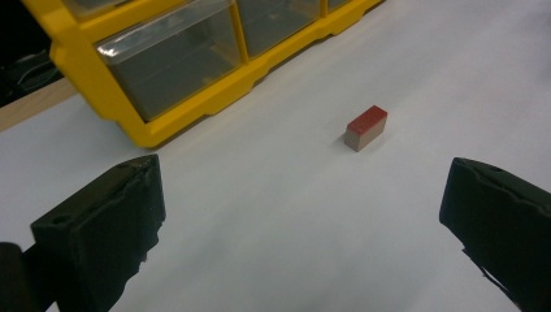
**Question:** How long is it, the small red stamp block? Answer in a sentence.
**Answer:** In the real world, the longest dimension of the small red stamp block is about 42mm.

